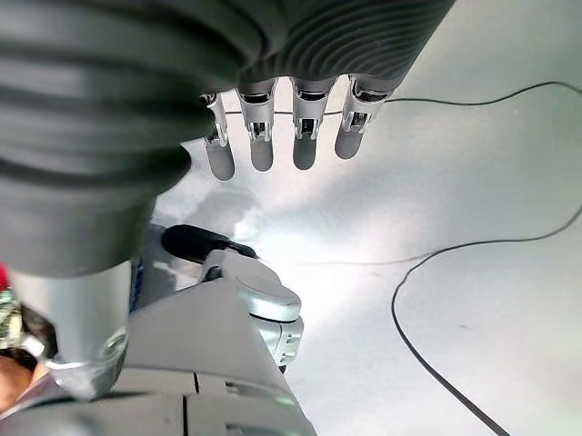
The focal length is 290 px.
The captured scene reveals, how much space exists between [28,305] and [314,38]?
8.2 centimetres

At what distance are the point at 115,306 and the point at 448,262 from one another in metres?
0.762

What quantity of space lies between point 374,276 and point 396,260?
2.61 inches

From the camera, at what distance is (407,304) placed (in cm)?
67.1

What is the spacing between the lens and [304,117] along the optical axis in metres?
0.141

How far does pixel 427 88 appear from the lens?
68.2 cm

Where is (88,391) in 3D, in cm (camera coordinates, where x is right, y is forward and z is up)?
(-5.0, 7.7, -4.3)

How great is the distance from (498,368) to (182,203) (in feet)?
2.770

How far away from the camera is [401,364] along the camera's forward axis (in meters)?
0.670

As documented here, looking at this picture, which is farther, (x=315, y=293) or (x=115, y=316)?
(x=315, y=293)

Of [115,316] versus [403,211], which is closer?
[115,316]

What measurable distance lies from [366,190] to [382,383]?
44.7cm

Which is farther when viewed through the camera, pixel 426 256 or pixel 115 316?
pixel 426 256

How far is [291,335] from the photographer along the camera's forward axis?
0.294 meters

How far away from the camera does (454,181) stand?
0.688 m

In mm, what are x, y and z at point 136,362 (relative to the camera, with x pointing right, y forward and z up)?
(-67, 139, -63)

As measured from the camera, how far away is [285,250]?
63.6 centimetres

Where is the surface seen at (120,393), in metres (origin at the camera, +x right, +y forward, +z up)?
(-0.065, 0.120, -0.067)

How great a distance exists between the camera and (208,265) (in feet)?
1.169

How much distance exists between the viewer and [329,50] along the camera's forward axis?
71 millimetres

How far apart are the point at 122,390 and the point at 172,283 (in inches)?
20.04
